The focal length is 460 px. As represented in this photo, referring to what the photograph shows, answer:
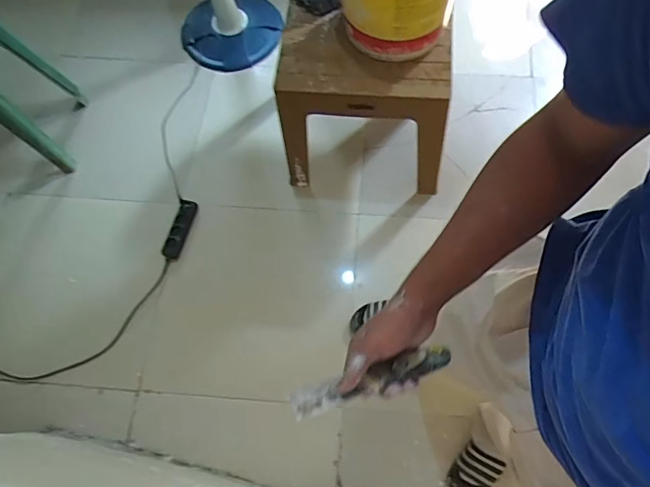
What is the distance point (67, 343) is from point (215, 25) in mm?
1136

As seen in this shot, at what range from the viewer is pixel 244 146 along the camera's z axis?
1.543m

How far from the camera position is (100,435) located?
1331 millimetres

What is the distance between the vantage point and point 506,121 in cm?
168.7

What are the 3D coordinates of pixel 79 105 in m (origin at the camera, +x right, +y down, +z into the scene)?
(-0.837, -0.474, 1.640)

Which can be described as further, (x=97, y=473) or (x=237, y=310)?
(x=237, y=310)

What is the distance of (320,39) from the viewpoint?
3.932 feet

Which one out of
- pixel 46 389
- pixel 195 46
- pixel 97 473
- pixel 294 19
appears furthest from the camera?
pixel 195 46

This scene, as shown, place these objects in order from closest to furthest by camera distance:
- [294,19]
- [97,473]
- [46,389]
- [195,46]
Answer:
[97,473], [294,19], [46,389], [195,46]

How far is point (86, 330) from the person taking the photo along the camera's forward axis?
1.430m

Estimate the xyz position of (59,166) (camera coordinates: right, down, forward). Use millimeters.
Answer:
(-829, -242, 1509)

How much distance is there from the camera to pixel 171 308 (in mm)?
1472

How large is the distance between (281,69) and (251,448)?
1.032 m

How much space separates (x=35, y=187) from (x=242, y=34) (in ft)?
2.868

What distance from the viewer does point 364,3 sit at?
99.1 centimetres

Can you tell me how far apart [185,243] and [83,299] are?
1.109 ft

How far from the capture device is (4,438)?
1.115 meters

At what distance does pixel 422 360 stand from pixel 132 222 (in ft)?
3.981

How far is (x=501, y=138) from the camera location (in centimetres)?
166.3

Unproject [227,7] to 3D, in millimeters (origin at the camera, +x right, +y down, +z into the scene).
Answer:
(-325, -797, 1577)

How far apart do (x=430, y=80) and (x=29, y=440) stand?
132.8cm

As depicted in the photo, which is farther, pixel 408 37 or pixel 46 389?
pixel 46 389

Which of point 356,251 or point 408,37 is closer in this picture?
point 408,37
